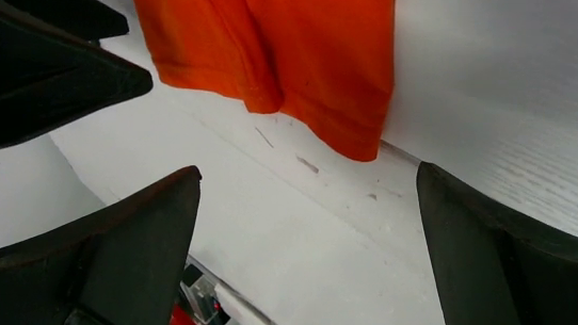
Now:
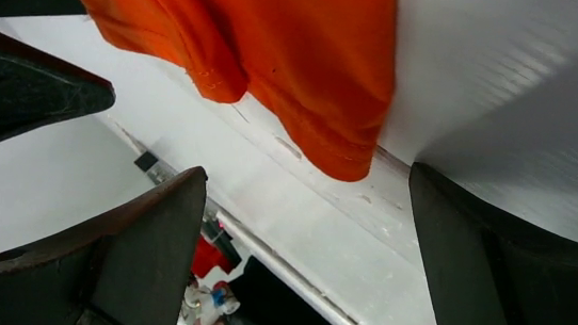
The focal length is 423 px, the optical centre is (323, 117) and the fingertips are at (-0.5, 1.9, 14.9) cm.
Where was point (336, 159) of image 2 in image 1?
[351, 142]
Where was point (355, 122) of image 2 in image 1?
[366, 110]
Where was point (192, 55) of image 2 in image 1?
[247, 72]
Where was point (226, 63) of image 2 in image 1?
[270, 83]
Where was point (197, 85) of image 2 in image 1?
[247, 99]
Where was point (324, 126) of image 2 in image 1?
[343, 119]
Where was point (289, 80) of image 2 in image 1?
[319, 86]
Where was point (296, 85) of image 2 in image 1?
[324, 90]
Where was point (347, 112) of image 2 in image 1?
[360, 104]
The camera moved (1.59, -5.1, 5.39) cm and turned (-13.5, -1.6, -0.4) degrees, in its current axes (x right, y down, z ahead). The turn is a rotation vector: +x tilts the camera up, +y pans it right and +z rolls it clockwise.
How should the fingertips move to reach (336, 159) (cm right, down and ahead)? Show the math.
Match in image 1: (351, 142)
Lens distortion: small
Without the rotation = (351, 142) rotated by (13.5, 1.6, 0.4) degrees = (364, 42)
Parallax in y = 42 − 159 = -117 px
Pixels from centre = 42 − 117 = -75 px
Depth = (focal length × move down − pixels from centre × move ahead) / parallax = (423 × (-5.1) − (-75) × 5.39) / (-117) = (-2157.3 − (-404.25)) / (-117) = -1753.05 / (-117) = 15.0 cm
Right of the camera = (x − centre x) × depth / focal length = (336 − 323) × 15.0 / 423 = 0.5 cm
Down from the camera = (y − centre y) × depth / focal length = (159 − 117) × 15.0 / 423 = 1.5 cm
From the fingertips = (right, down, depth) − fingertips = (0.5, 1.5, 15.0) − (-0.5, 1.9, 14.9) = (1.0, -0.4, 0.1) cm
Between the fingers? yes
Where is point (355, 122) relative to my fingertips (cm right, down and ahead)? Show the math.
Match in image 1: (366, 110)
Lens distortion: small
Without the rotation = (366, 110) rotated by (13.5, 1.6, 0.4) degrees = (380, 8)
Parallax in y = 8 − 122 = -114 px
Pixels from centre = 8 − 117 = -109 px
Depth = (focal length × move down − pixels from centre × move ahead) / parallax = (423 × (-5.1) − (-109) × 5.39) / (-114) = (-2157.3 − (-587.51)) / (-114) = -1569.79 / (-114) = 13.8 cm
Right of the camera = (x − centre x) × depth / focal length = (355 − 323) × 13.8 / 423 = 1.0 cm
Down from the camera = (y − centre y) × depth / focal length = (122 − 117) × 13.8 / 423 = 0.2 cm
From the fingertips = (right, down, depth) − fingertips = (1.0, 0.2, 13.8) − (-0.5, 1.9, 14.9) = (1.5, -1.7, -1.1) cm
Between the fingers? no
